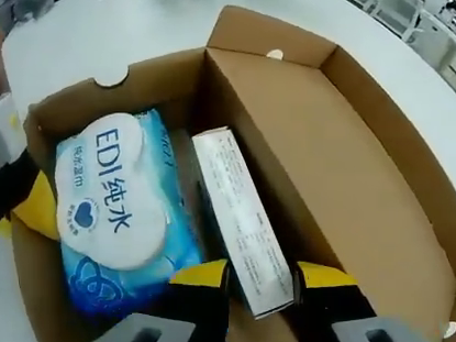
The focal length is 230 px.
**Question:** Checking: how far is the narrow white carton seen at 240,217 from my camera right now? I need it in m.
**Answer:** Depth: 0.127 metres.

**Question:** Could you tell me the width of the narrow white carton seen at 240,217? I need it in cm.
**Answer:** My estimate is 2.7 centimetres.

